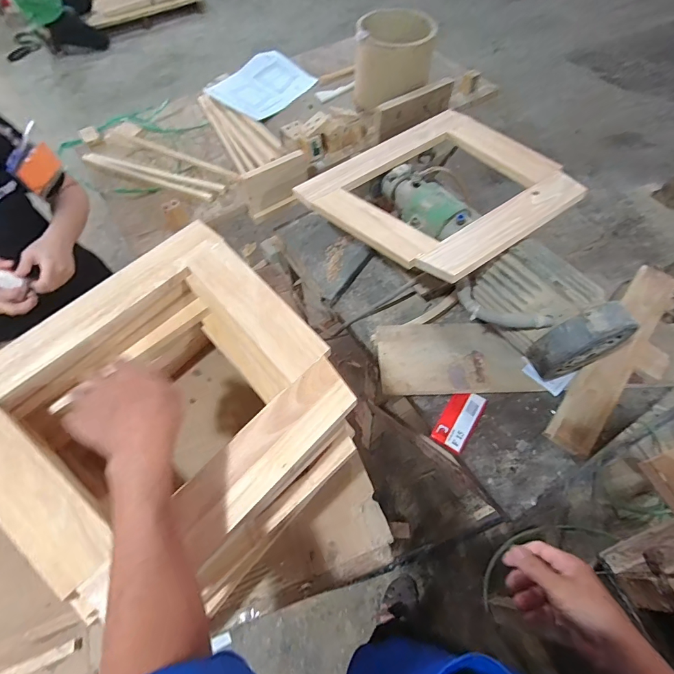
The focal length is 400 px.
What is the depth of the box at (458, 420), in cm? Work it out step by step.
Edges: (476, 394), (446, 448)
Real size: about 12.4 cm
Size in pixels = sqrt((476 - 446)^2 + (448 - 394)^2) = 62 px
Depth = focal length * real size / size in pixels = 400 * 12.4 / 62 = 80.0 cm
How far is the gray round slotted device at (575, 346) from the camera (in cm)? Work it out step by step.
Edges: (533, 366), (630, 313)
Real size: about 19.6 cm
Size in pixels = sqrt((630 - 533)^2 + (366 - 313)^2) = 111 px
Depth = focal length * real size / size in pixels = 400 * 19.6 / 111 = 70.6 cm
